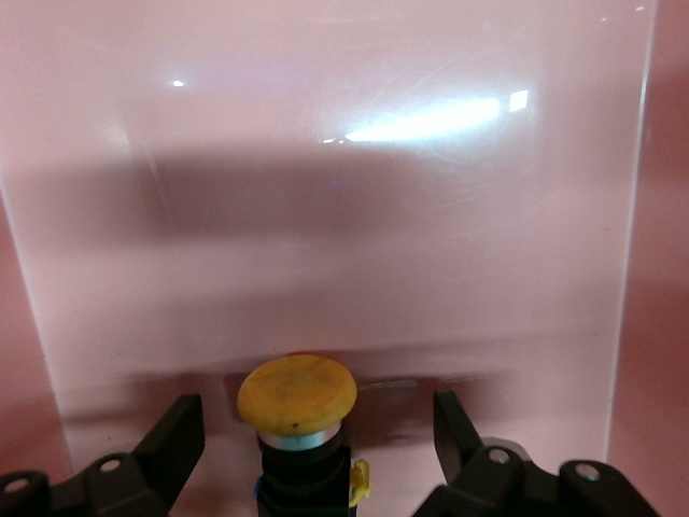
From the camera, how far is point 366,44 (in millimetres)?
132

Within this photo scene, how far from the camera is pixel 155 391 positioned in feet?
0.542

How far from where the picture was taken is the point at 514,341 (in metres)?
0.156

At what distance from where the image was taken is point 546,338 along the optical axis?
0.509 feet

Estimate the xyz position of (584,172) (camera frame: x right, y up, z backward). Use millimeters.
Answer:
(80, 29, -139)

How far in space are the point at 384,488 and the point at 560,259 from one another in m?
0.116

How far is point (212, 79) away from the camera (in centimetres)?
13.6

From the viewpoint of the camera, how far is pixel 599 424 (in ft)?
0.536

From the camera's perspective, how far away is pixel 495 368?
159 millimetres

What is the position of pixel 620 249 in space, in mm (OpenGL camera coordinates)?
(96, 4, -146)

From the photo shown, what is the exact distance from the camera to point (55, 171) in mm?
144

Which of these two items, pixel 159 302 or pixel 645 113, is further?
pixel 159 302

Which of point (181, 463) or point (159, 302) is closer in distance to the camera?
point (181, 463)

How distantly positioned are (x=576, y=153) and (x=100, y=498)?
168 millimetres

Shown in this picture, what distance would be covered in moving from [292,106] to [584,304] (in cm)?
12.5

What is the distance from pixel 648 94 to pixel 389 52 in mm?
84
